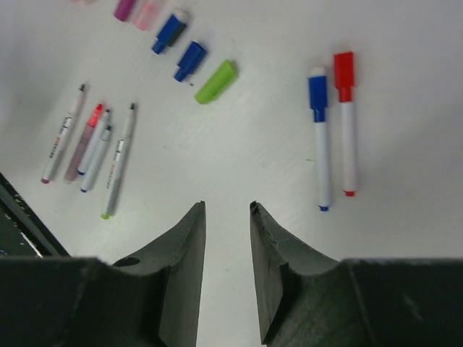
**how far is the blue cap at (193, 56) away from the gripper tips
Measure in mm. Leave out the unit.**
142

**how far is the white pen at (61, 141) away from the gripper tips
Measure in mm. Leave out the unit.**
246

